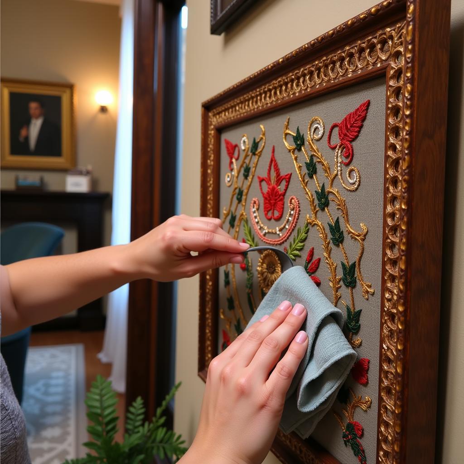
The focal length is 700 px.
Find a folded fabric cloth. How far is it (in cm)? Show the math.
Pixel: (317, 355)
Edges: (300, 266), (311, 432)
Apparent span = sqrt((311 - 300)**2 + (432 - 266)**2) = 166 px
Physical span ~ 22.0 cm
Depth = focal length * physical span / apparent span = 700 * 22.0 / 166 = 92.8 cm
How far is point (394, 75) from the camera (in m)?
0.82
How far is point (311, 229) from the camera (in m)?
0.99
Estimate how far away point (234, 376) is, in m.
0.91
